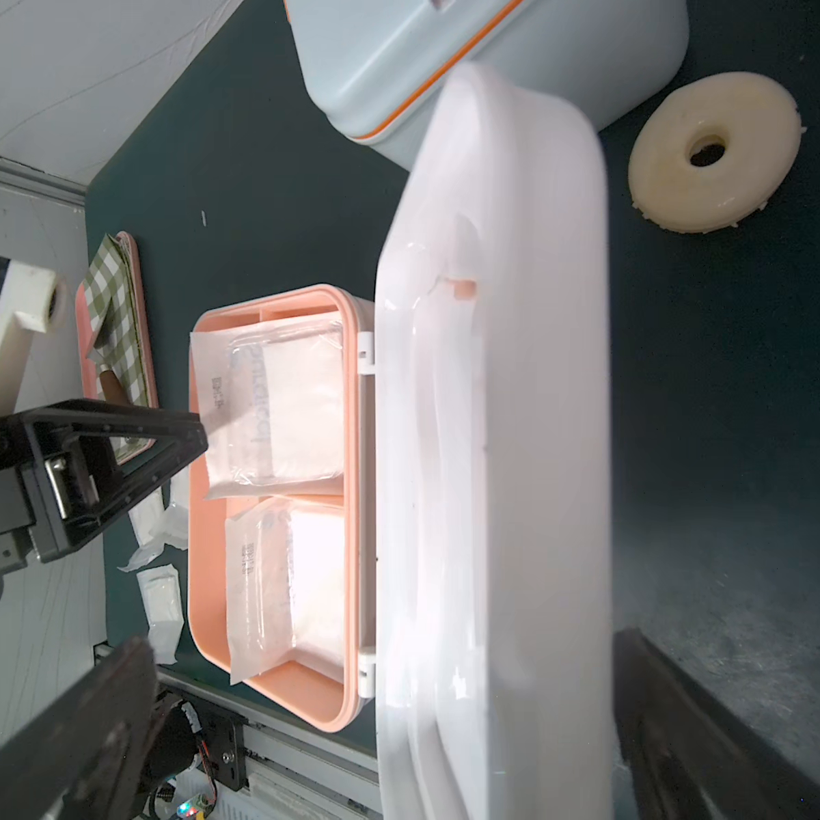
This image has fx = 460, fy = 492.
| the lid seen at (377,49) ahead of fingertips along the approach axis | 17.4 cm. |
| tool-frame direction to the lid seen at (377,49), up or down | Up. |
